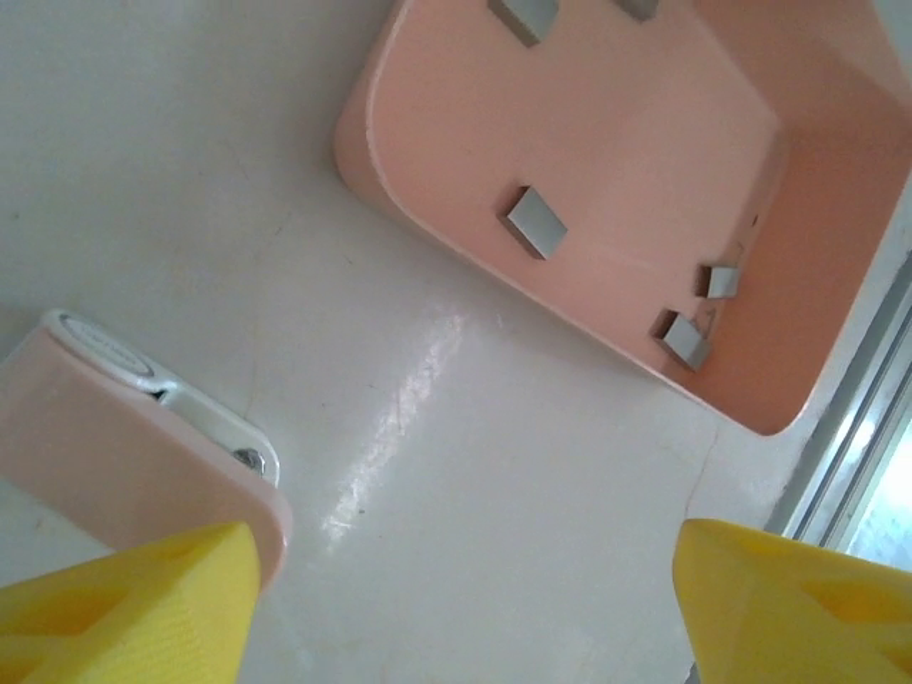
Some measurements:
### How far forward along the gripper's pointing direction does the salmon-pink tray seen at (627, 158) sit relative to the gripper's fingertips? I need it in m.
0.127

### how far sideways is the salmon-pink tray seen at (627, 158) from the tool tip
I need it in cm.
5.5 to the right

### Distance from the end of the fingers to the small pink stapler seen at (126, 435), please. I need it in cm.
6.5

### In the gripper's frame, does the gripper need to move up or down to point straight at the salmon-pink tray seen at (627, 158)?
up

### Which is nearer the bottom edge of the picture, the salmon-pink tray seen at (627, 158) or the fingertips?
the fingertips

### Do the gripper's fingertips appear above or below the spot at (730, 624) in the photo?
above

